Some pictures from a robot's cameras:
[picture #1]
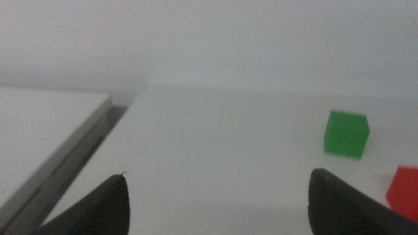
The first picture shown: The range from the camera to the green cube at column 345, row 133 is 42.4 centimetres.
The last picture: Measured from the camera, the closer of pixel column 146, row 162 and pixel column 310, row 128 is pixel column 146, row 162.
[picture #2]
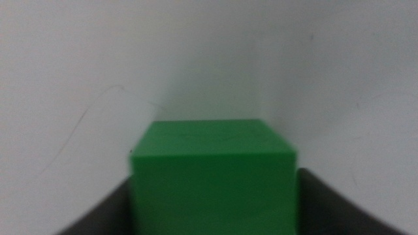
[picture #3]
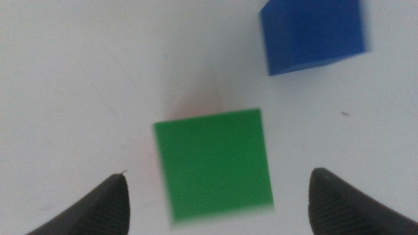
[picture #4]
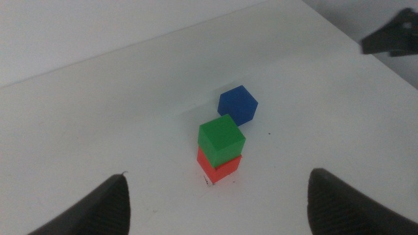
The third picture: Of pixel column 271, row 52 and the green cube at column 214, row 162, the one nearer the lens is the green cube at column 214, row 162.
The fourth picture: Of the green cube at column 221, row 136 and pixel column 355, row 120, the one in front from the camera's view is the green cube at column 221, row 136.
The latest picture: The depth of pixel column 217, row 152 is 40.5 centimetres.
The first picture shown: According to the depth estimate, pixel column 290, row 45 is 59.6 centimetres from the camera.
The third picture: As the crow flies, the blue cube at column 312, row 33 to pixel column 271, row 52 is 3.9 centimetres.
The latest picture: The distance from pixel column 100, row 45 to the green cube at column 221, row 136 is 38.2 centimetres.
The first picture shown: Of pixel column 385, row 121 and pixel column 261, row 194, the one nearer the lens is pixel column 261, row 194.
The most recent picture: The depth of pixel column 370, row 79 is 64.5 centimetres.
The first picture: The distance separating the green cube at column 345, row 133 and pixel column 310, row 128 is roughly 8.7 centimetres.
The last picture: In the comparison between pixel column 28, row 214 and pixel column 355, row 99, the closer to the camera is pixel column 28, row 214.
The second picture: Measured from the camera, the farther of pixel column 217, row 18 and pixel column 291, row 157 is pixel column 217, row 18.
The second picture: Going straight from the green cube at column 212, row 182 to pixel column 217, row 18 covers 8.0 centimetres.
